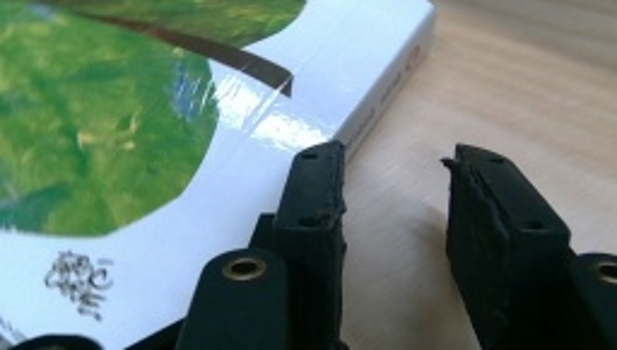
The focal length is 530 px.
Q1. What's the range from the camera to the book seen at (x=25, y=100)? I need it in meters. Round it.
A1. 0.11 m, roughly.

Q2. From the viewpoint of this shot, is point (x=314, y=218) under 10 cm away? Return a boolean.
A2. True

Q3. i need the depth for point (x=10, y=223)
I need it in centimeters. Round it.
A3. The camera is 10 cm from point (x=10, y=223).

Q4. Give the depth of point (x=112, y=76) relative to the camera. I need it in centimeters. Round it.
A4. Approximately 12 cm.

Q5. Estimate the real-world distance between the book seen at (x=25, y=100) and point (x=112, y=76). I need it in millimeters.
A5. approx 18 mm

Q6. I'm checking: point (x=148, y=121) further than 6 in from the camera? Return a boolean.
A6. False

